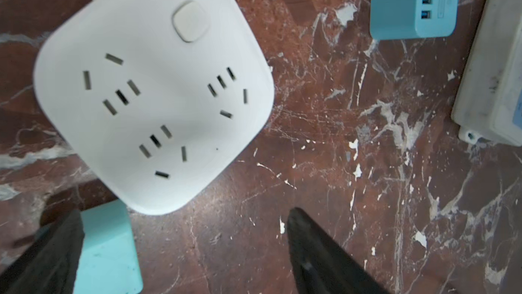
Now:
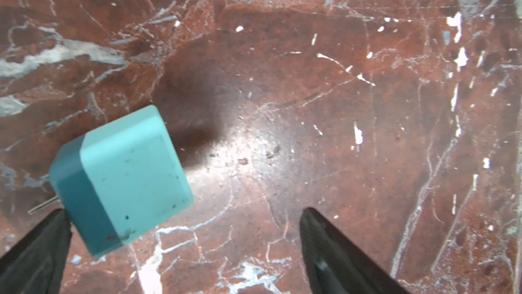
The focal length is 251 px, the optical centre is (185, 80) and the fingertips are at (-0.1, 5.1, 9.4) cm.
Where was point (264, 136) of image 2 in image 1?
[210, 226]
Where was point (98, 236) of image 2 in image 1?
out of view
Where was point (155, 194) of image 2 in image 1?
[112, 283]
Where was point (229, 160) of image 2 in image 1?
[180, 245]
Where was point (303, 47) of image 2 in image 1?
[247, 157]
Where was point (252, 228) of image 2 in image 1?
out of view
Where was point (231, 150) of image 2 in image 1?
[183, 236]
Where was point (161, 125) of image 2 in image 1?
[128, 225]
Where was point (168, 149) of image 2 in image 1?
[130, 246]
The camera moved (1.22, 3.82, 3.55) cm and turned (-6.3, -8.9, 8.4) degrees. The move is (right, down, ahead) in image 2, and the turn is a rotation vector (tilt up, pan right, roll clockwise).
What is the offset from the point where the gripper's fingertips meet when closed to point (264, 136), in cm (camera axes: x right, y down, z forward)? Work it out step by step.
In image 1: (210, 226)
Lens distortion: small, but non-square pixels can throw off triangulation
Estimated depth ≈ 13.5 cm
Right of the camera ≈ 4.2 cm
Down from the camera ≈ 2.8 cm
From the fingertips = (right, down, depth) − fingertips = (4.2, 2.8, 13.5) − (-0.1, 5.1, 9.4) = (4.3, -2.3, 4.1) cm
Would the fingertips close on that exact spot? no
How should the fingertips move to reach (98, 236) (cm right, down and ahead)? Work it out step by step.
In image 1: out of view, so can't triangulate
Estimated depth ≈ 9.4 cm
Right of the camera ≈ -3.2 cm
Down from the camera ≈ 5.5 cm
From the fingertips = (right, down, depth) − fingertips = (-3.2, 5.5, 9.4) − (-0.1, 5.1, 9.4) = (-3.1, 0.4, 0.0) cm
Would the fingertips close on that exact spot? maybe
